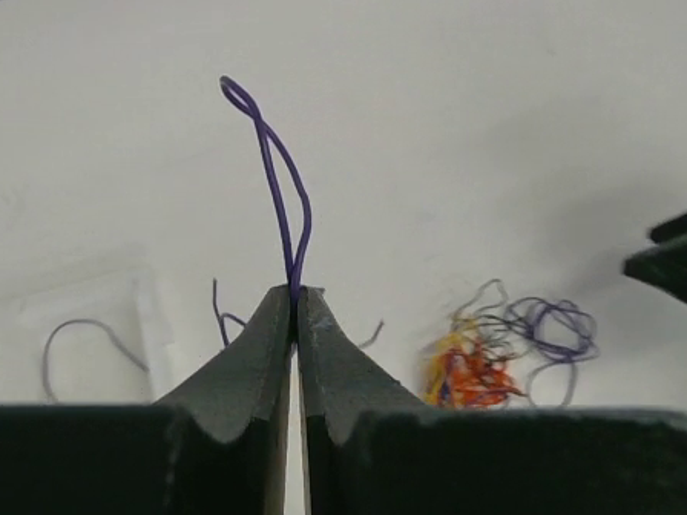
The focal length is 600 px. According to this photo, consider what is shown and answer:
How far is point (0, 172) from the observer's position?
532 mm

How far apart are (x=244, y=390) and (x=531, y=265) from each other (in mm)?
482

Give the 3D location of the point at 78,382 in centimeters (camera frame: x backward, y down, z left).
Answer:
(-47.8, 10.2, 21.6)

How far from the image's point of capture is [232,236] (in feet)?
1.72

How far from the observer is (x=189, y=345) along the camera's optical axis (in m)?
0.49

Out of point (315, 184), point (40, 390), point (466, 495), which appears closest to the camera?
point (466, 495)

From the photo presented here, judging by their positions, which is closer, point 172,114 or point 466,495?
point 466,495

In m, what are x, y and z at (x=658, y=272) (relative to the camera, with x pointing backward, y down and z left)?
(-0.409, 0.009, -0.205)

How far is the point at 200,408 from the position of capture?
7.5 centimetres

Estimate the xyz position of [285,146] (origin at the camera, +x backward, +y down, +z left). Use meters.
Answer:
(-0.554, -0.103, 0.055)

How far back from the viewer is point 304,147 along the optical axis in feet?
1.82

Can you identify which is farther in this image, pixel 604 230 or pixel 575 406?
pixel 604 230

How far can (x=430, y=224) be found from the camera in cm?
53.8

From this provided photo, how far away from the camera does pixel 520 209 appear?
548 millimetres

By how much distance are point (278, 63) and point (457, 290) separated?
0.28m

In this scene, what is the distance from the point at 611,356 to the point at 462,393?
0.427ft

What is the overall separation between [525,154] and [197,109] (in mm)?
310

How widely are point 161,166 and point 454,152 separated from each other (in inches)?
10.62

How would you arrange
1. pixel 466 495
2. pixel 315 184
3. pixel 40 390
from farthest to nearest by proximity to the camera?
1. pixel 315 184
2. pixel 40 390
3. pixel 466 495

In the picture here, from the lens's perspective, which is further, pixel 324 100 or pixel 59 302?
pixel 324 100

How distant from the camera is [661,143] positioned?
0.58 m

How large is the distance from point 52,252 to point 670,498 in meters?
0.55

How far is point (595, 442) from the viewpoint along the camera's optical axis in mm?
34
